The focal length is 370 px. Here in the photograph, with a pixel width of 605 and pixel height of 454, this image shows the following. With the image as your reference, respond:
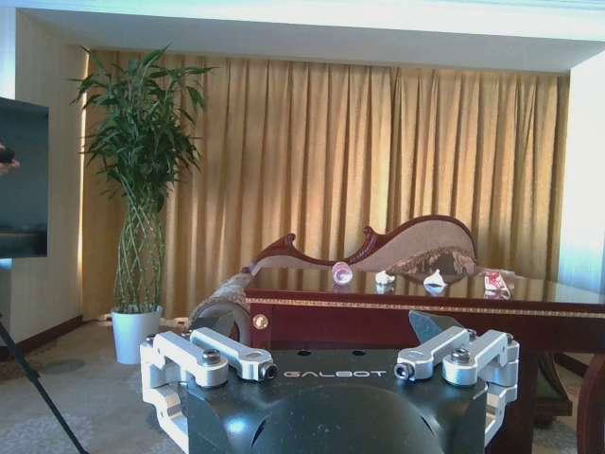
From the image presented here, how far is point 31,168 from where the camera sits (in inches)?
89.62

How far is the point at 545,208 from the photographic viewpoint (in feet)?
10.72

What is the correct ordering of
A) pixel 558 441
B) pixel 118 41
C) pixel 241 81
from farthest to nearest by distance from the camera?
pixel 241 81
pixel 118 41
pixel 558 441

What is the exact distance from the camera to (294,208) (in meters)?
3.25

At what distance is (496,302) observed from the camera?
1.11 metres

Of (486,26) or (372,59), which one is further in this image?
(372,59)

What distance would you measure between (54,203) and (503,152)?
12.251 ft

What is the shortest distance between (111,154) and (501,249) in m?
3.22

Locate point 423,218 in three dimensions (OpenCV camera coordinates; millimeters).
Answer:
(885, -101, 2740)

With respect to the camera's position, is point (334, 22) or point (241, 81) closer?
point (334, 22)

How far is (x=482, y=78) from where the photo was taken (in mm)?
3269

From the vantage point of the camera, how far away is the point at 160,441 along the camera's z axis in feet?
5.48

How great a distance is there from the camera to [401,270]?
2.47 meters

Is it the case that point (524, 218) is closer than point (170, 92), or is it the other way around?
point (170, 92)

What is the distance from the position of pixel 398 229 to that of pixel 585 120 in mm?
1568

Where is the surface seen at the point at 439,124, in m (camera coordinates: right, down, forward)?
(1.195, -0.949, 3.277)

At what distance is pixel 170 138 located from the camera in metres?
2.34

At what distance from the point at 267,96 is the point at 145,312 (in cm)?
200.7

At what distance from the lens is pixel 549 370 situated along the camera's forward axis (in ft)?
6.07

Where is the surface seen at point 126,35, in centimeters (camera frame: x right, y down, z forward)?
(-129.9, -143.7, 270.4)

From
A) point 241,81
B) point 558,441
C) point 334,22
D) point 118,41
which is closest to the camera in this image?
point 558,441

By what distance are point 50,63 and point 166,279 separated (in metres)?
1.84

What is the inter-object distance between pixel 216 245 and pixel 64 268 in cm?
120.7
